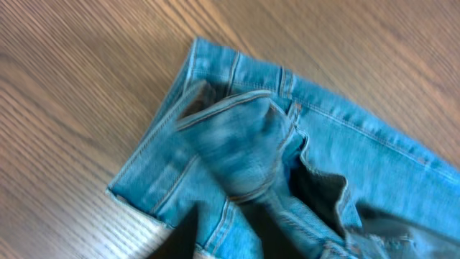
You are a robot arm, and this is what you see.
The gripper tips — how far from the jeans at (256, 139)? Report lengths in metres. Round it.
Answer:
0.11
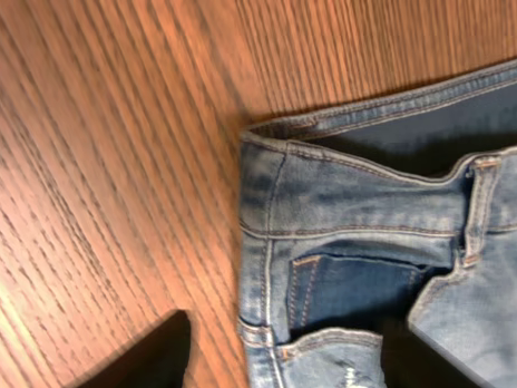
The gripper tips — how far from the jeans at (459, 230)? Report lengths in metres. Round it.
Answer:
0.12
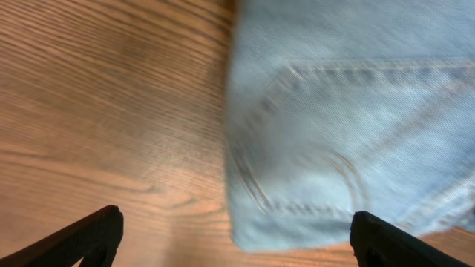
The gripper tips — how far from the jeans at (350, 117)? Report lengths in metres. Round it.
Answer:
0.14
